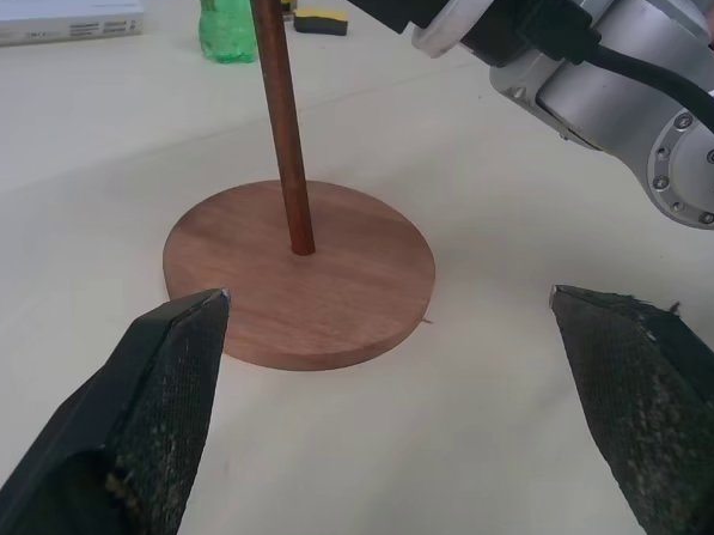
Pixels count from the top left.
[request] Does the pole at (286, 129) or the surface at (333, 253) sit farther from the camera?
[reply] surface at (333, 253)
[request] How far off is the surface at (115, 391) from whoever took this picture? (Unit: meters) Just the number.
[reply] 0.061
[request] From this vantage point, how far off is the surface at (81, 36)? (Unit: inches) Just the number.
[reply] 18.5
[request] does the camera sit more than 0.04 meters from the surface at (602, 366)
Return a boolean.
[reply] true
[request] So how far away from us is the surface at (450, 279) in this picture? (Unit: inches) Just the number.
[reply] 10.6
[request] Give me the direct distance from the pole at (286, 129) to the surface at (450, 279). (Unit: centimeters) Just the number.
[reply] 12.7
